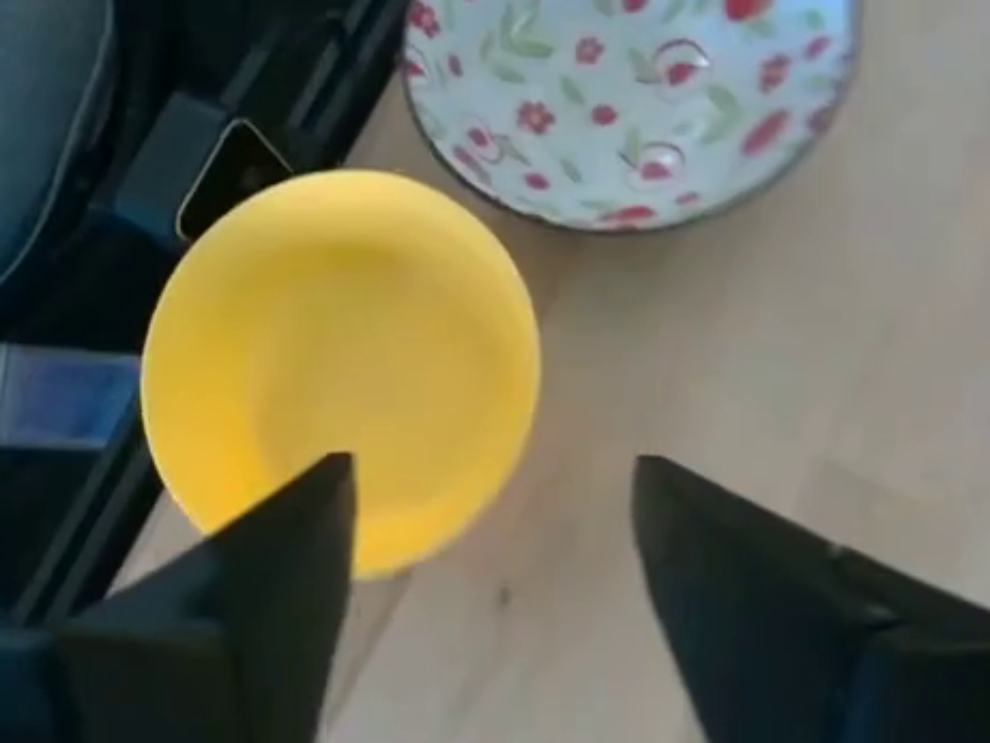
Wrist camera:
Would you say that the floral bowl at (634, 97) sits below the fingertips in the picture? Nope.
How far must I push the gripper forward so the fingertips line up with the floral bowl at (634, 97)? Roughly 169 millimeters.
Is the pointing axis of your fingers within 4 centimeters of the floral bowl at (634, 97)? Nope.
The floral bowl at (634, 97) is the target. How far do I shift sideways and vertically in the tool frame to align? Right: 61 millimeters, then up: 65 millimeters.
